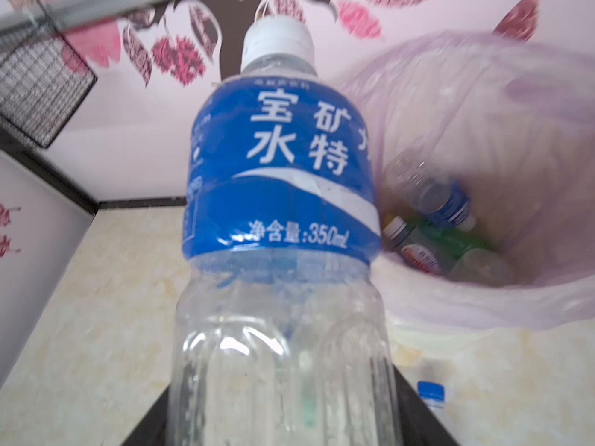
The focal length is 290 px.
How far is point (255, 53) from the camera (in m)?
0.105
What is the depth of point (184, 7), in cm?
40.3
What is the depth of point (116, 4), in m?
0.374
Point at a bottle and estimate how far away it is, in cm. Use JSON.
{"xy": [272, 191], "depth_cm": 6.8}
